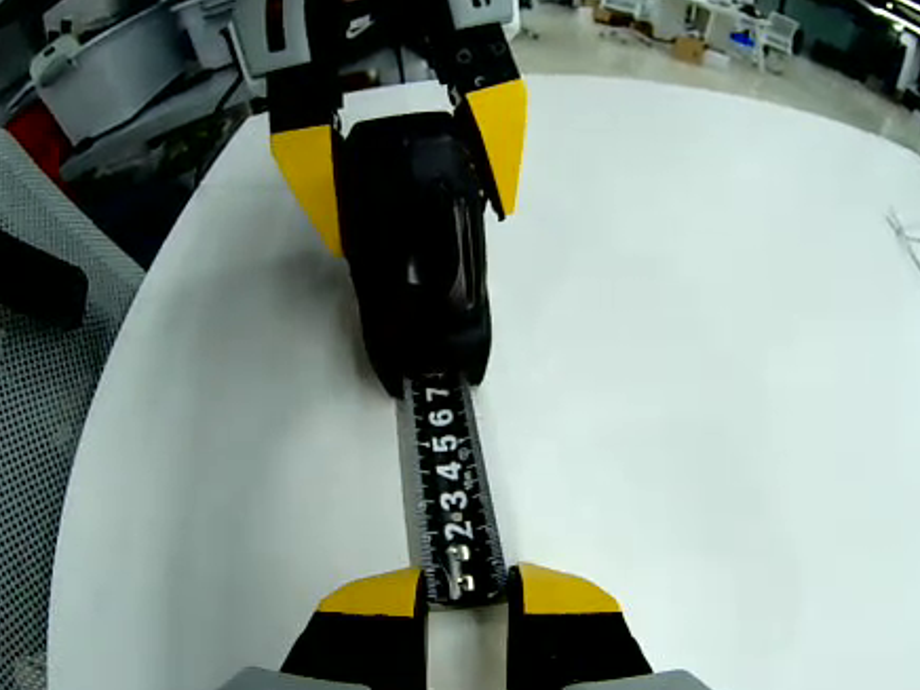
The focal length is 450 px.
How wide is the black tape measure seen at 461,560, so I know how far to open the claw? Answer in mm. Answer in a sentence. The black tape measure seen at 461,560 has a width of 21 mm.
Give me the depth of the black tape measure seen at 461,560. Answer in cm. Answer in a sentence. Along the camera's viewing axis, the black tape measure seen at 461,560 is 11.4 cm out.
